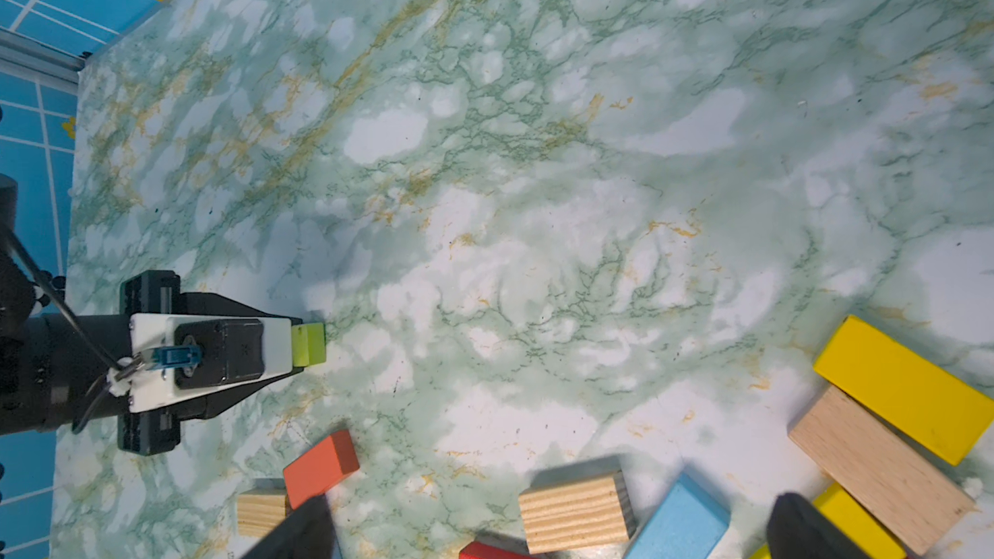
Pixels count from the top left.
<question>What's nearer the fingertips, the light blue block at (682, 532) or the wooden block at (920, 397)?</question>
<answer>the light blue block</answer>
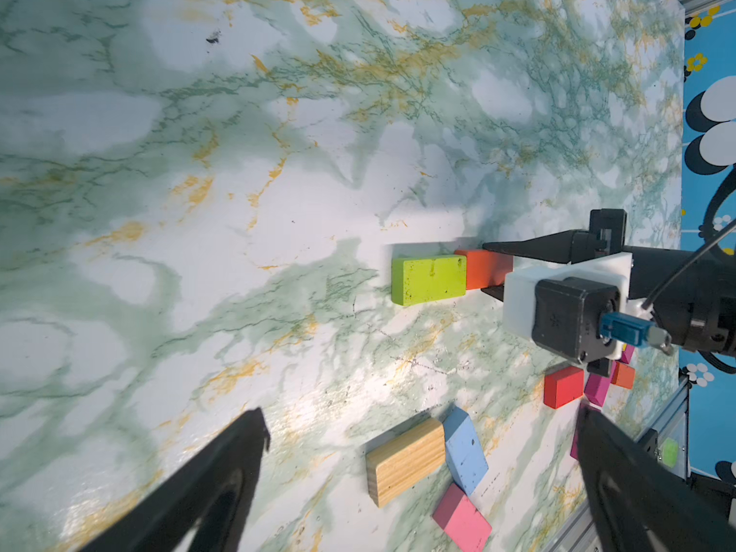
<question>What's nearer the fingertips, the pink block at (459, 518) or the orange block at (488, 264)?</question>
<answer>the orange block</answer>
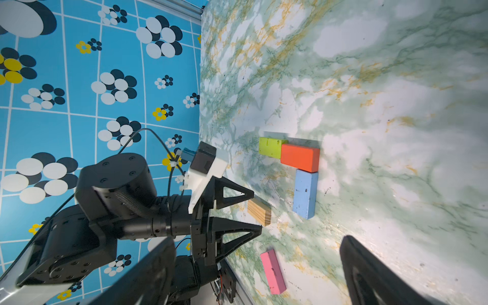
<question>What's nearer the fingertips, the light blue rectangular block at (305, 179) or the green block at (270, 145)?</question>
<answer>the light blue rectangular block</answer>
